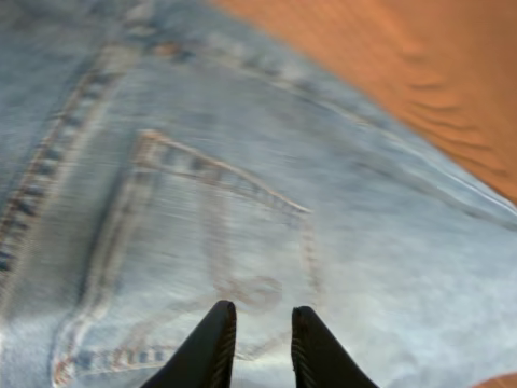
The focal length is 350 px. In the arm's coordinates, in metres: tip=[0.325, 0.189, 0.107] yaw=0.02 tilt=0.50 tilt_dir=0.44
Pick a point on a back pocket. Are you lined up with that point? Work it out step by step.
Back pocket: at (206, 237)
Where the gripper would land: (171, 207)
Error right in the image: about 0.020 m
Error up in the image: about -0.021 m
Image right, in the arm's axes = (cos(yaw), sin(yaw)) = (cos(0.02), sin(0.02)) = (1.000, 0.020)
Image up, in the arm's axes = (-sin(yaw), cos(yaw)) = (-0.020, 1.000)
Move = error right * image right + error up * image up = 0.020 * (1.000, 0.020) + (-0.021) * (-0.020, 1.000) = (0.020, -0.021) m
New position = tip + move = (0.325, 0.189) + (0.020, -0.021) = (0.345, 0.168) m
Length of the move = sqrt(0.020^2 + (-0.021)^2) = 0.029 m
Lined up (within 0.02 m)? 0.029 >= 0.02, so no
